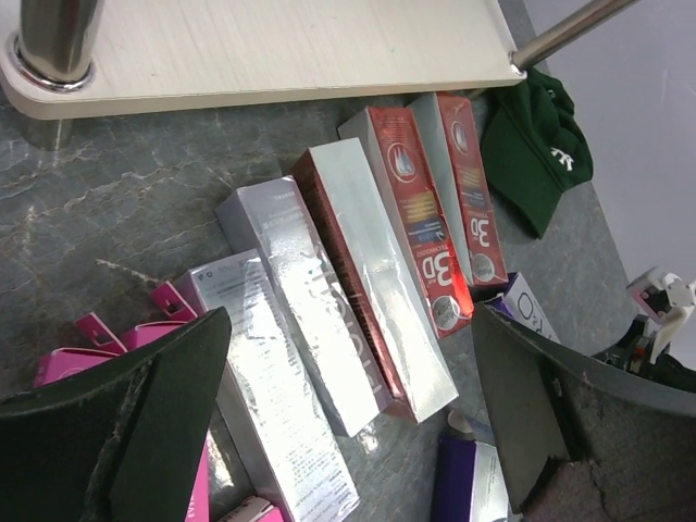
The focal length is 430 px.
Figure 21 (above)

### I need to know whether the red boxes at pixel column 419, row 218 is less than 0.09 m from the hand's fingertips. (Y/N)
N

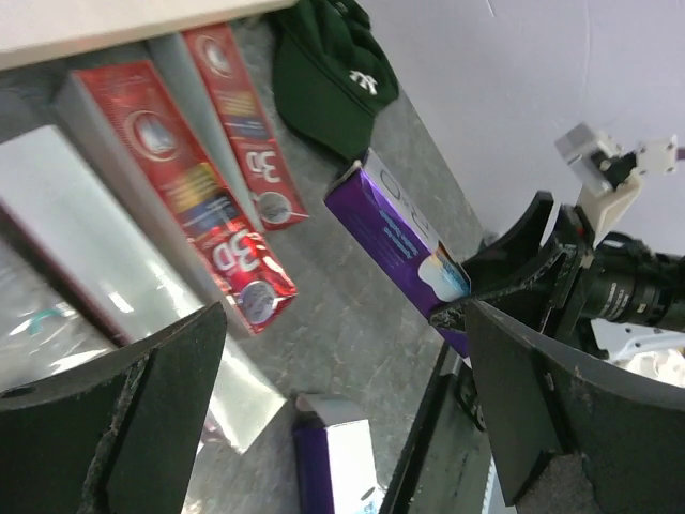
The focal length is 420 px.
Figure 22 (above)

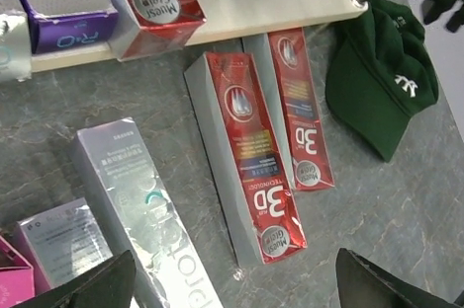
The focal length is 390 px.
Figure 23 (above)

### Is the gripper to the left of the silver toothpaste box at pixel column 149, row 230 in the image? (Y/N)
N

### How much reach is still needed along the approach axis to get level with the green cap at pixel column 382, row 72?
0.366 m

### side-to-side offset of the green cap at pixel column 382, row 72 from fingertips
0.184 m to the right

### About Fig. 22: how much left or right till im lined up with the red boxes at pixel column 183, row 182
0.108 m to the left

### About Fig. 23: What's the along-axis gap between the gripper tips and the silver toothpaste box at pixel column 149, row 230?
0.089 m

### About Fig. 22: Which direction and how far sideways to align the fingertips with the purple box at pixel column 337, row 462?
0.006 m to the left

